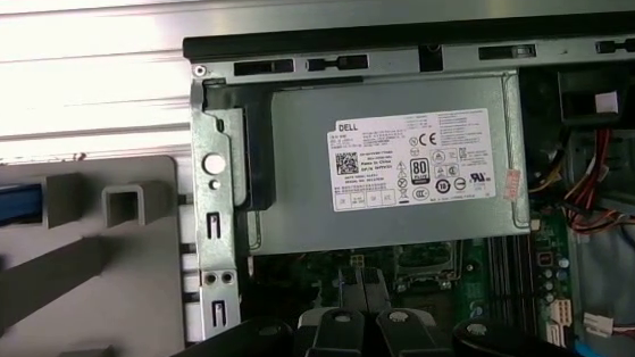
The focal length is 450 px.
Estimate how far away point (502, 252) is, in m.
0.348
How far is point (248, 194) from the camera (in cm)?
19.9
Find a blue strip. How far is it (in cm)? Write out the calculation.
Position in the image: (7, 204)
Endpoints: (4, 186), (9, 224)
Size in pixels = √((9 − 4)² + (224 − 186)²) = 38 px
Real size ≈ 2.5 cm
Depth = focal length × real size / size in pixels = 450 × 2.5 / 38 = 29.6 cm
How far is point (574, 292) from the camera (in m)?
0.358
